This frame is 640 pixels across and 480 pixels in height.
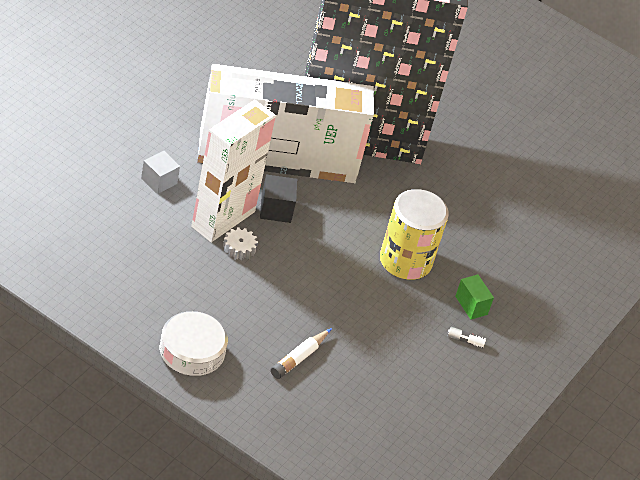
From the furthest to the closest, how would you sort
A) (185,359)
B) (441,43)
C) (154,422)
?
(154,422) → (441,43) → (185,359)

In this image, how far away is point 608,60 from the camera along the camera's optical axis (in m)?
3.108

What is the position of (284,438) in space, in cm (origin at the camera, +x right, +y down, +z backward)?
(-4.5, 25.0, -251.1)

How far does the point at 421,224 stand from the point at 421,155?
0.794ft

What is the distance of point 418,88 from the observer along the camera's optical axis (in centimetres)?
277.3

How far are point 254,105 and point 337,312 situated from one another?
11.70 inches

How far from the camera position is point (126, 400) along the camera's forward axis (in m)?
3.362

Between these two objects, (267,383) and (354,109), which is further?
(354,109)

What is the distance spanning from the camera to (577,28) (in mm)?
3147

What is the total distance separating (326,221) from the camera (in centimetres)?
277.4

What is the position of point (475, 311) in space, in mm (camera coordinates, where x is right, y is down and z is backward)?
(209, 96, -2687)

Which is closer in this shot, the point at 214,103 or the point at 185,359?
the point at 185,359

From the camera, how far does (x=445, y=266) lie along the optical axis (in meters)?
2.756

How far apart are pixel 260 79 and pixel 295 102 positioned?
0.201 feet

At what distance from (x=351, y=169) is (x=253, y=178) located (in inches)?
7.14

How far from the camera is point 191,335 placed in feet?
8.370

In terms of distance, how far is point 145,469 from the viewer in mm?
3275
